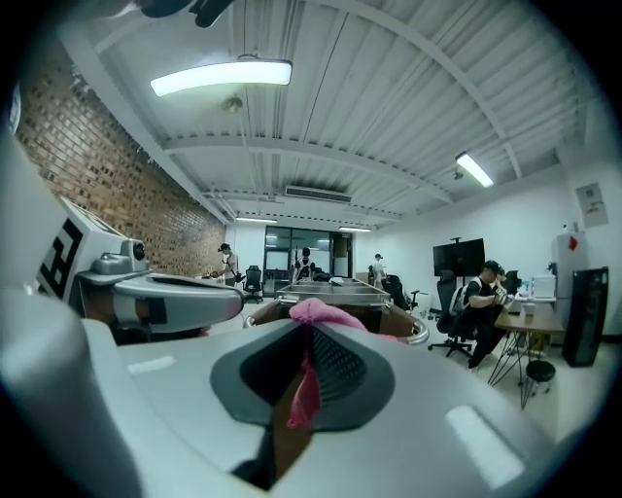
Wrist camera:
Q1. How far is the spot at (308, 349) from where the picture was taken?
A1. Close to 0.098 metres.

